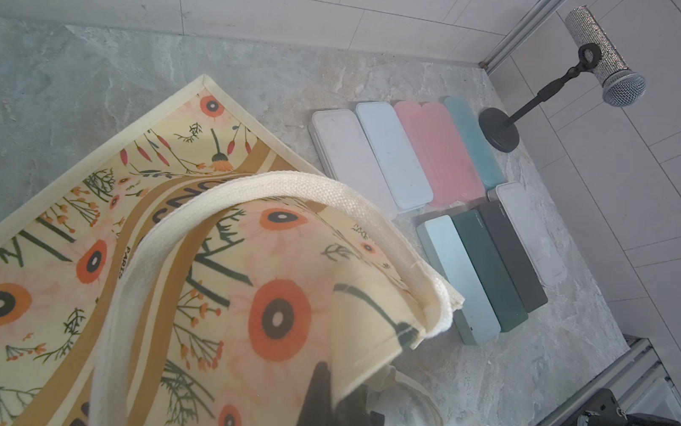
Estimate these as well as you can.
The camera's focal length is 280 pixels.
* **pixel [47, 229] distance from lens (centimetres):** 28.1
* **pixel [573, 203] z distance from camera (centimetres):** 72.4
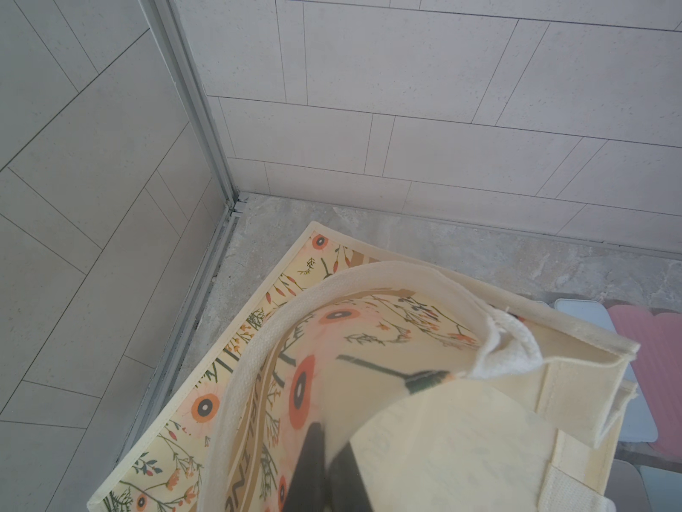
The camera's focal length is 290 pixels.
* **pixel [252, 115] distance from lens (centimetres):** 50.1
* **pixel [18, 394] z distance from camera (centimetres):** 27.4
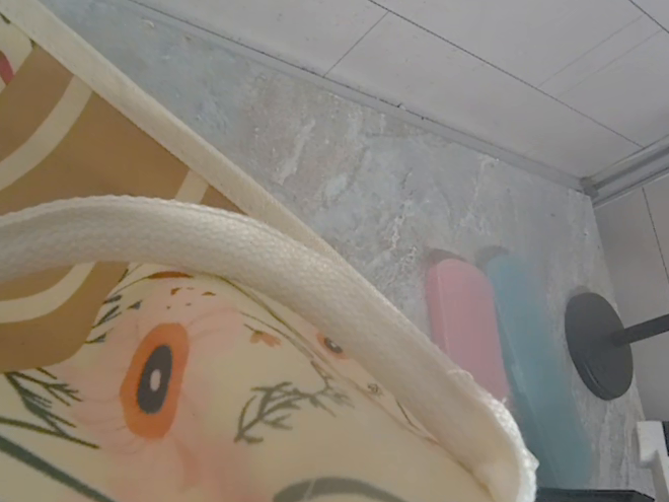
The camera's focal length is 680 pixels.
* **pixel [522, 80] distance from lens (centimetres):** 65.7
* **pixel [182, 15] z distance from camera (centimetres):** 51.8
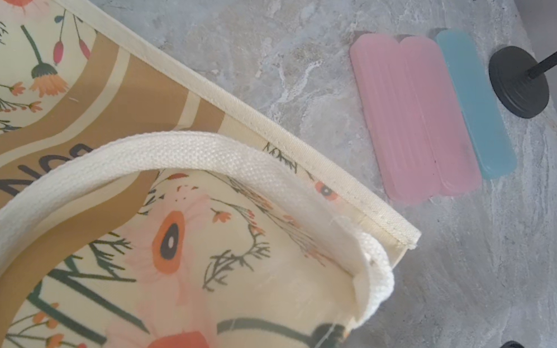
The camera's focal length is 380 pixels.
* **pixel [296, 103] distance from lens (centimetres):** 46.4
* **pixel [546, 182] z distance from camera (centimetres):** 62.4
